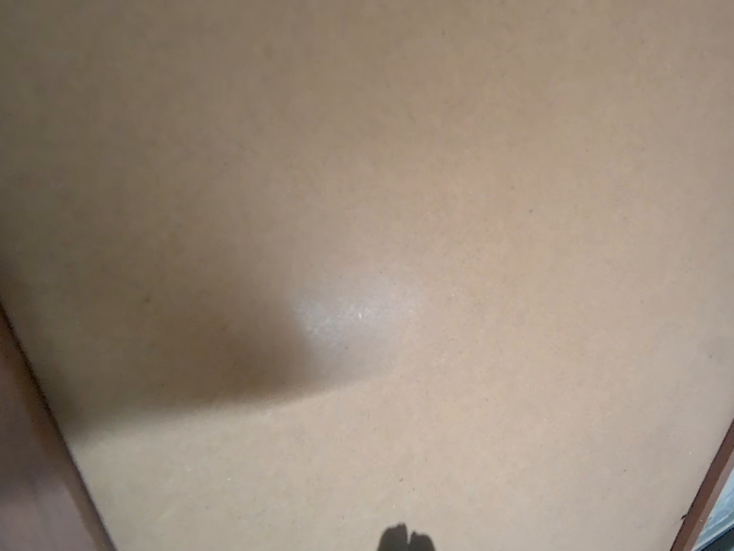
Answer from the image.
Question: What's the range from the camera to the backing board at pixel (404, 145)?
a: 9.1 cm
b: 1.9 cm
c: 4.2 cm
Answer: a: 9.1 cm

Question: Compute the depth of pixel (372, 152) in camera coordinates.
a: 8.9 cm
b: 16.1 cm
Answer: a: 8.9 cm

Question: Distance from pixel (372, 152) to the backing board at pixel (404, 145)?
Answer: 0.7 cm

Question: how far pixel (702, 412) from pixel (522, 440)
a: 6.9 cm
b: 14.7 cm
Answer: b: 14.7 cm

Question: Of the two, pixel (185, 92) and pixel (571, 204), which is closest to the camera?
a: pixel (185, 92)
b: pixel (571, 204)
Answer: a: pixel (185, 92)

